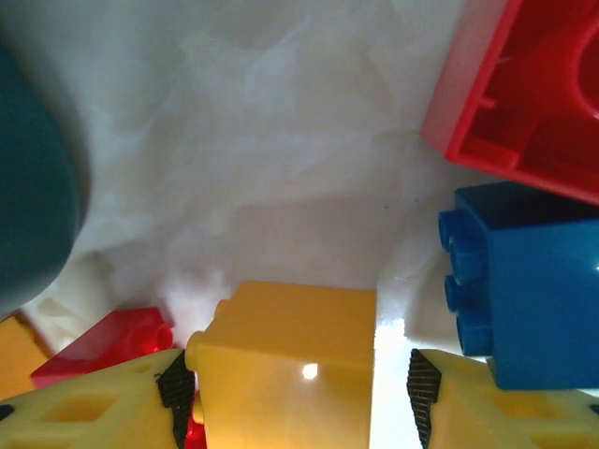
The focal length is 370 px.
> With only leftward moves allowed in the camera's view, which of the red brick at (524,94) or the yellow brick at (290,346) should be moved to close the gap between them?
The red brick.
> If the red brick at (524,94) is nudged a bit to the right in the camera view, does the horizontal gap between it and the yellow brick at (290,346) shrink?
No.
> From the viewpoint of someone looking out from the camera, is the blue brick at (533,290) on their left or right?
Right.
